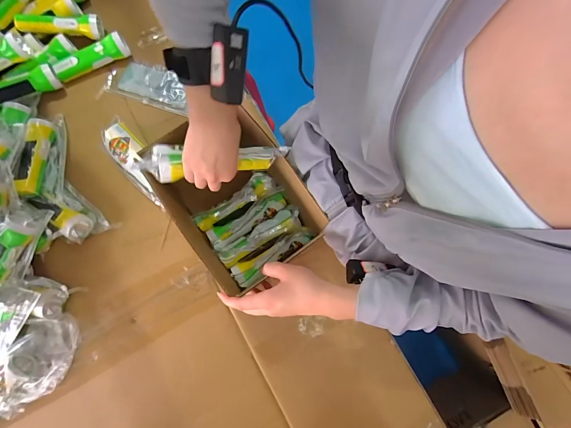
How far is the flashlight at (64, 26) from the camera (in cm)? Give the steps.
Endpoints: (14, 18), (103, 28)
True size ~ 20.3 cm
Size in the image = sqrt((103 - 14)**2 + (28 - 18)**2) = 90 px
Focal length ~ 320 px
Distance from the camera = focal length * true size / size in the image = 320 * 20.3 / 90 = 72.2 cm
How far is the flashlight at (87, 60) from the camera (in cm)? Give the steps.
Endpoints: (58, 79), (126, 42)
True size ~ 17.7 cm
Size in the image = sqrt((126 - 58)**2 + (79 - 42)**2) = 77 px
Distance from the camera = focal length * true size / size in the image = 320 * 17.7 / 77 = 73.6 cm
